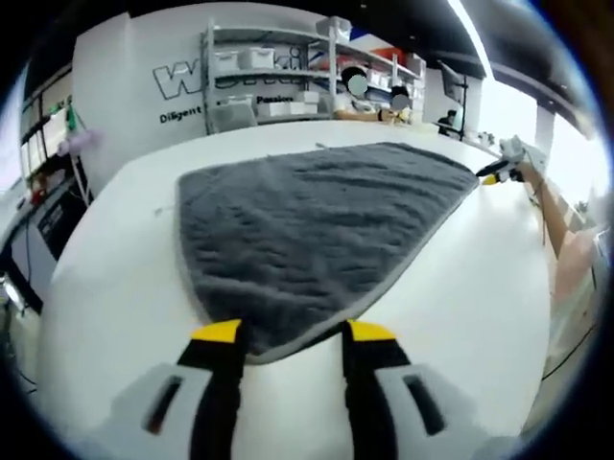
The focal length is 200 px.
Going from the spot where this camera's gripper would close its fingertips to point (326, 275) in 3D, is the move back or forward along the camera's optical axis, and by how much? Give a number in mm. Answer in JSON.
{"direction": "forward", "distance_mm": 26}

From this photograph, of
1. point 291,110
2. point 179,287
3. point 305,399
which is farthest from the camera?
point 291,110

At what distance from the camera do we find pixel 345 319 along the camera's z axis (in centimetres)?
11.9

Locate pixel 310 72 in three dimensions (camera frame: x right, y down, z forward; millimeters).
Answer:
(105, -1872, 1856)

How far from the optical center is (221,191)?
0.863 feet

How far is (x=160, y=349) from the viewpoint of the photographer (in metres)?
0.10

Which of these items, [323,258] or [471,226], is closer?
[323,258]

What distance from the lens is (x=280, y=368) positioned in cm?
10.0

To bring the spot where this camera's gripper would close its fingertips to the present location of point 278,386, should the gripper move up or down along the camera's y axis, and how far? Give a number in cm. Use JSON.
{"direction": "down", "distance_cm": 4.1}

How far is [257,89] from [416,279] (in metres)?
2.87

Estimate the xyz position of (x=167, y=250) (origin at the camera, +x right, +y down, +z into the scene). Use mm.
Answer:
(-143, 22, 180)

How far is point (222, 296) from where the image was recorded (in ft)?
0.43

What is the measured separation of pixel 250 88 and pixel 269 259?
9.159 ft

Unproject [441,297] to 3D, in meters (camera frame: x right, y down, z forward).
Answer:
(0.119, 0.058, 0.133)

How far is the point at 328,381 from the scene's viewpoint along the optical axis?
0.303ft

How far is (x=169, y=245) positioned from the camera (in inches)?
7.35

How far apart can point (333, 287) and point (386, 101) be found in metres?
4.40

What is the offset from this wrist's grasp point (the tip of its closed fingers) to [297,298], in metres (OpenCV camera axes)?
(0.000, -0.003, 0.008)

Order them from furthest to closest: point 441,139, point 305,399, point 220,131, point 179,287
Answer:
point 220,131 > point 441,139 > point 179,287 > point 305,399

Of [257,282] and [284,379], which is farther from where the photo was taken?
[257,282]

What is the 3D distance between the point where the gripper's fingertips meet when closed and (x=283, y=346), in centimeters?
2.8

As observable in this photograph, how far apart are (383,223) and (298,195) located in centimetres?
10.7

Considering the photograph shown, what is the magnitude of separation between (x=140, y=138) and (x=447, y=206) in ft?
8.77

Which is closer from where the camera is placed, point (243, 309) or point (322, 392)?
point (322, 392)

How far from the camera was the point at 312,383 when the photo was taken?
0.09 meters

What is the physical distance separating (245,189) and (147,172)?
416 mm

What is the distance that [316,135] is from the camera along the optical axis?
0.64 m
